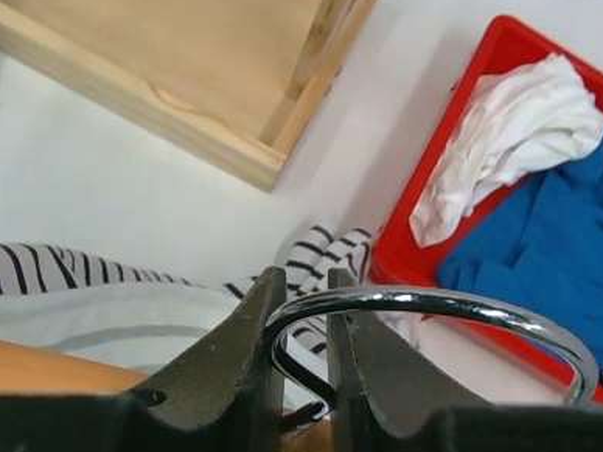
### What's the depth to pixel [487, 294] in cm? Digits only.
51.3

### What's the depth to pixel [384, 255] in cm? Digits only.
45.9

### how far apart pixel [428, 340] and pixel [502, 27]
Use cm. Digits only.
29.7

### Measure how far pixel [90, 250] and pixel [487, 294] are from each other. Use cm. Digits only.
32.7

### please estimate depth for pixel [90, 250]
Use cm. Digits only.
49.2

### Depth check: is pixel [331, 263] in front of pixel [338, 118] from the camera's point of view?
yes

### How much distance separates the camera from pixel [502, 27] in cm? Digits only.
55.4

